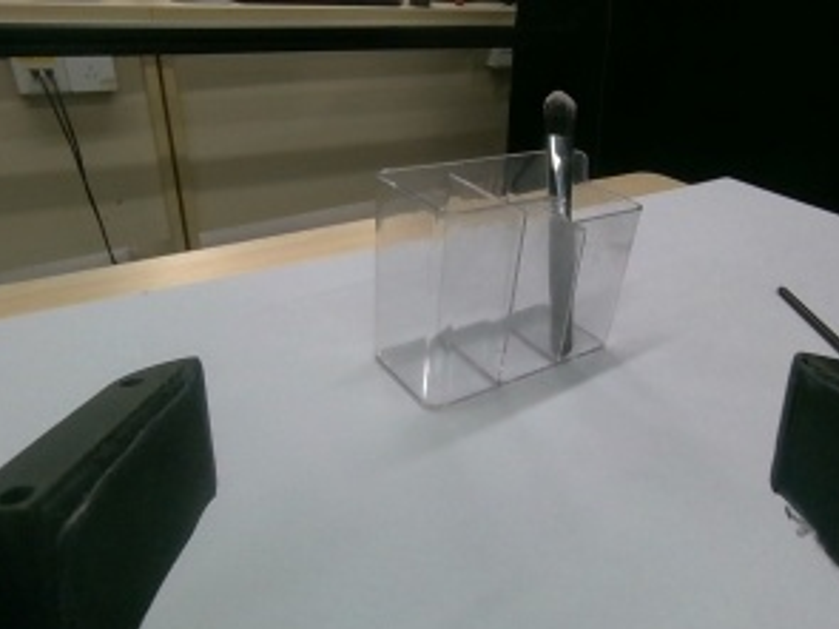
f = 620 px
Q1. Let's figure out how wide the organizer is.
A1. 5 inches

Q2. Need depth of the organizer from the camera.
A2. 11 inches

